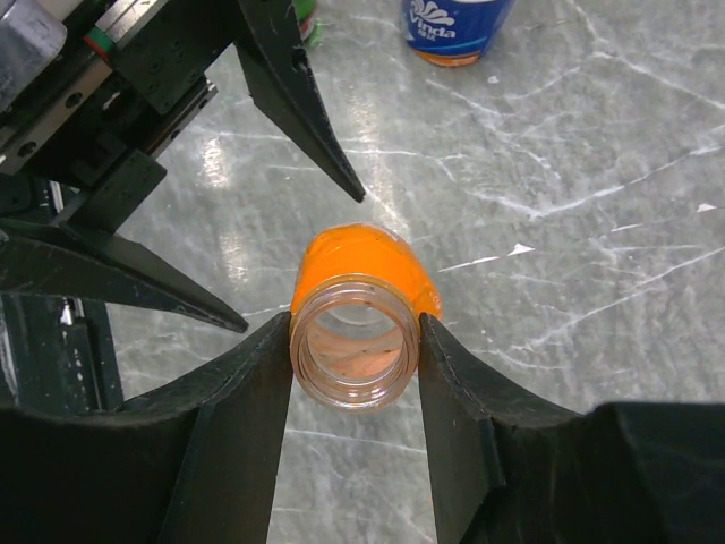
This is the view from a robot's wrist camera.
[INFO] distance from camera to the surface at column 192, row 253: 44cm.
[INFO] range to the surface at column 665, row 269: 45cm.
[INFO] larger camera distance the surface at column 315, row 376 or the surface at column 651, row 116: The surface at column 651, row 116.
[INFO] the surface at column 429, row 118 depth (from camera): 45cm.
